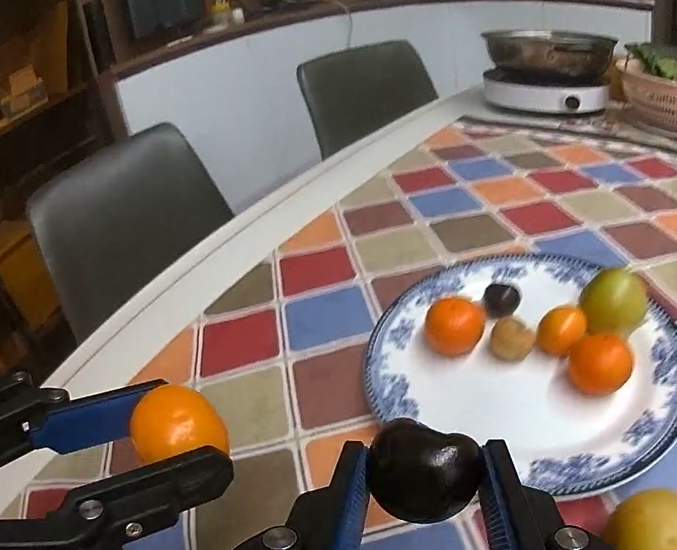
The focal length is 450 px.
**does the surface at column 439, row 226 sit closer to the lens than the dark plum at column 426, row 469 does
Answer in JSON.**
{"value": false}

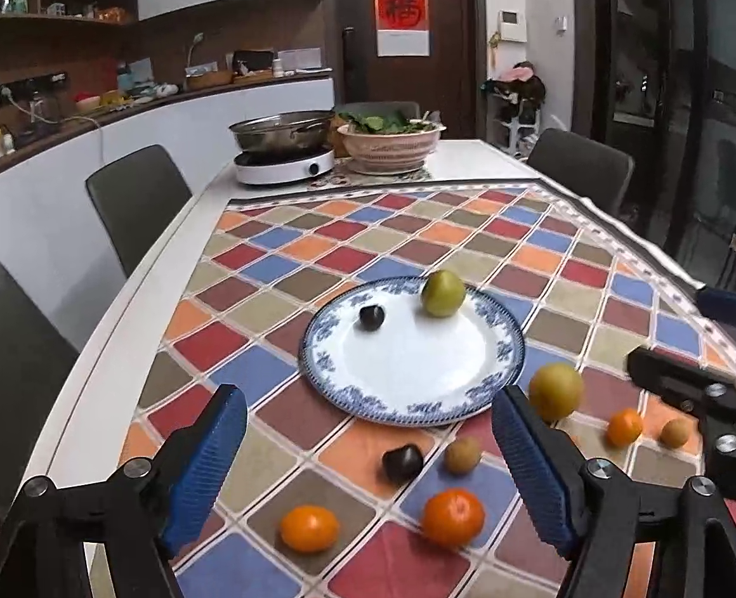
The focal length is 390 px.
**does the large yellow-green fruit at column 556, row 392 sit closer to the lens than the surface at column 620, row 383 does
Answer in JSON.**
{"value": true}

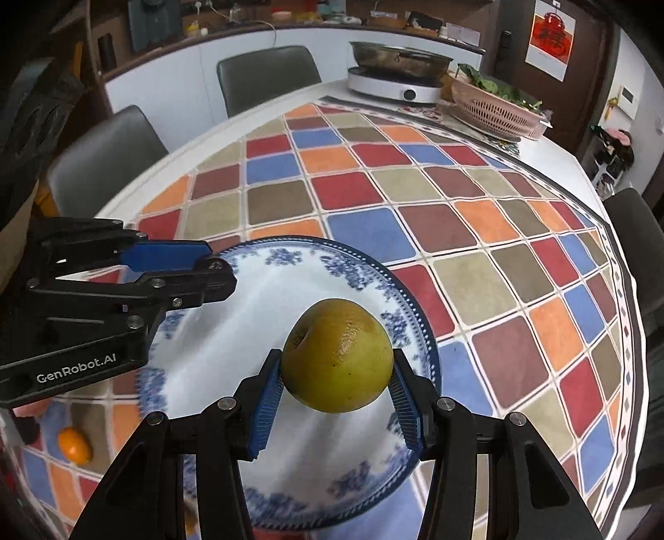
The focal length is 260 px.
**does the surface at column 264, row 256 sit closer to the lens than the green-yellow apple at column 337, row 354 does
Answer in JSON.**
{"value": false}

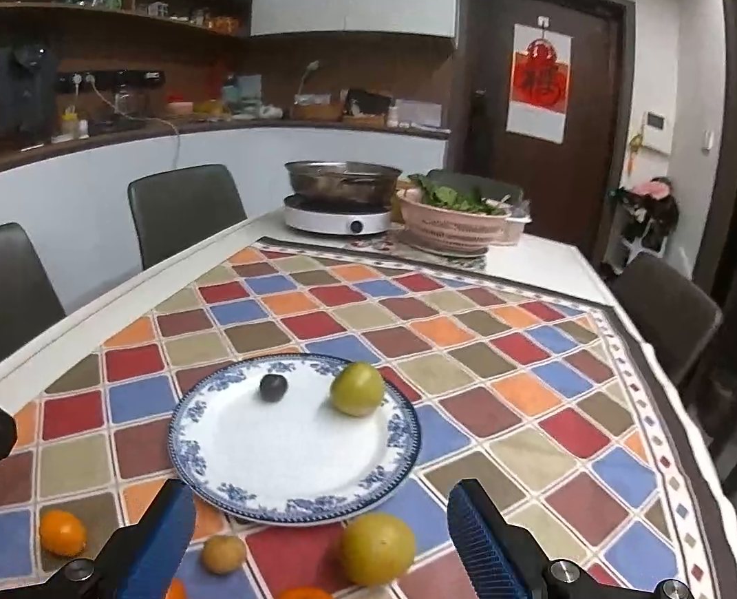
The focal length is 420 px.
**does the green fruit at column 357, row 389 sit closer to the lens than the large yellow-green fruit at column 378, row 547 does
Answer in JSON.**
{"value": false}

